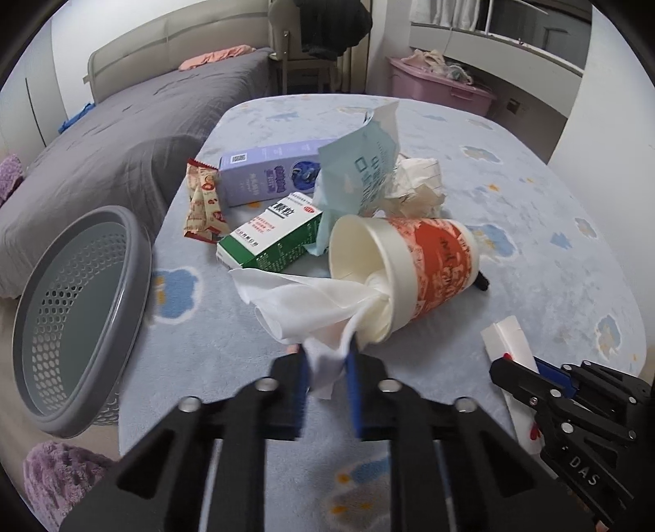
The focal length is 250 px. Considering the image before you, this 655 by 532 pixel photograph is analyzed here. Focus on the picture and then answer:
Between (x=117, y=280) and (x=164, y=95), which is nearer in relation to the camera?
(x=117, y=280)

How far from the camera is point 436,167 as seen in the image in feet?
0.52

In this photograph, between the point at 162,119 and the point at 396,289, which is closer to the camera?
the point at 396,289

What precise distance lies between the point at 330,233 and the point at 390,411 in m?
0.12

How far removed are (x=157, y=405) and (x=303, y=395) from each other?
0.12 m

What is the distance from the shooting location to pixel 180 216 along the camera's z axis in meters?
0.22

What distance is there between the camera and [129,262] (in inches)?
6.25

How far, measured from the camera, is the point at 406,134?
0.34 meters

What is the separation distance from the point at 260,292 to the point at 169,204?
314 mm

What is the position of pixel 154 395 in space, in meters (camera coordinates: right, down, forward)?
(-0.118, 0.083, 0.126)

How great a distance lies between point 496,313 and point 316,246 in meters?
0.15

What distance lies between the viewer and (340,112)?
15.22 inches

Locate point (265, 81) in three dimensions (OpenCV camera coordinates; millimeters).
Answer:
(-337, -1044, 1038)

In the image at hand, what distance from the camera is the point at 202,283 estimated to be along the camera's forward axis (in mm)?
179

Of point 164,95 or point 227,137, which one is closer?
point 227,137

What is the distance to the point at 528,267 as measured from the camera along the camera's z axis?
0.20 metres

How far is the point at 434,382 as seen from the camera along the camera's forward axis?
14.1 cm
